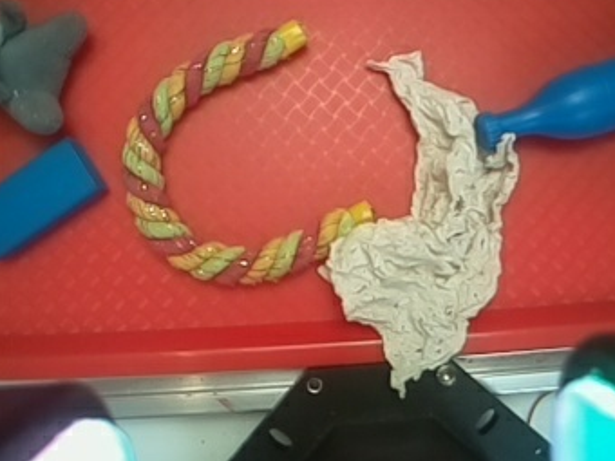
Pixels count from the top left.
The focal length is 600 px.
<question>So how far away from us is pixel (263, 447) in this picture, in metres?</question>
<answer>0.256</answer>
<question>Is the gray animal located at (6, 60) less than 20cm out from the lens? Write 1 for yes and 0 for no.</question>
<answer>0</answer>
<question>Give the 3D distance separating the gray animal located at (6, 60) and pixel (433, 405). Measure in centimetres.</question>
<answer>24.1</answer>
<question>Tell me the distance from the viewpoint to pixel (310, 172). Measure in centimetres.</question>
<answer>27.6</answer>
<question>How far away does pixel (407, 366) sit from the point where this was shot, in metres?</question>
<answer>0.255</answer>
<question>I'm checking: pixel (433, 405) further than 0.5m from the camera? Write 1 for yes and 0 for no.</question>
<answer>0</answer>
